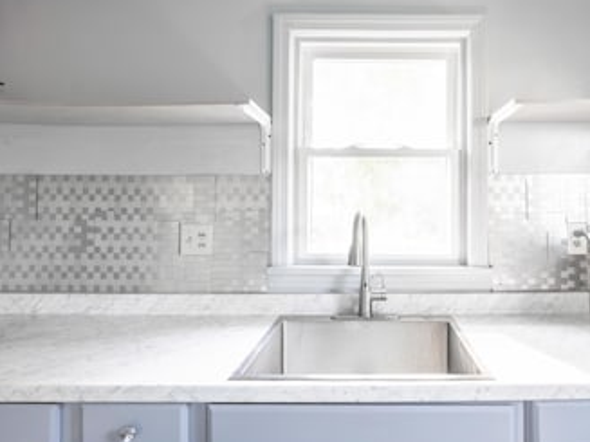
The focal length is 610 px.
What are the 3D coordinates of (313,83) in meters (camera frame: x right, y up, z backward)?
(0.07, 0.48, -2.21)

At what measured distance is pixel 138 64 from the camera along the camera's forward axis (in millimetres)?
2208

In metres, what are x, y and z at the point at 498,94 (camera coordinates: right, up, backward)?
(0.71, 0.43, -2.06)

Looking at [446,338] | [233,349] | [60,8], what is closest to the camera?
[233,349]

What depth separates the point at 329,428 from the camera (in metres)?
1.21

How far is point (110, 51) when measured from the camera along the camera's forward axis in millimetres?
2224

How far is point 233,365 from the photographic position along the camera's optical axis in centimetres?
140

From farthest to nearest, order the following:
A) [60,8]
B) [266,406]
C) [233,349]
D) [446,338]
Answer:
[60,8]
[446,338]
[233,349]
[266,406]

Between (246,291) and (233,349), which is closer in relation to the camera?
(233,349)

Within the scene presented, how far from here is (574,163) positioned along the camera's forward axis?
203cm

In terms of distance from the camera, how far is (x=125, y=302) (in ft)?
6.98

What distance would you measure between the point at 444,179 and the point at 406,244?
0.27m

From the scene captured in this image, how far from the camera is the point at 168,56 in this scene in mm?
2201

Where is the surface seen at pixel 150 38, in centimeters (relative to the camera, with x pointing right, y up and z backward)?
(-48, 61, -222)

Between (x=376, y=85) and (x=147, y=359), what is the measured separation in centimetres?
126

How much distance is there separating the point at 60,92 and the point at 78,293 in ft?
2.23

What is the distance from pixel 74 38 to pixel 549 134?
1.66 meters

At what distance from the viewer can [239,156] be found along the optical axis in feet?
7.08

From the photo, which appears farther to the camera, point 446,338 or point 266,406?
point 446,338

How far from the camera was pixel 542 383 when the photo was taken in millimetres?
1172

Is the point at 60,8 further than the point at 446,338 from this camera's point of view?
Yes

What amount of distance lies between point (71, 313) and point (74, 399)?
924mm

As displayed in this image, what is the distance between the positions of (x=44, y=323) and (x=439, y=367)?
4.11 ft
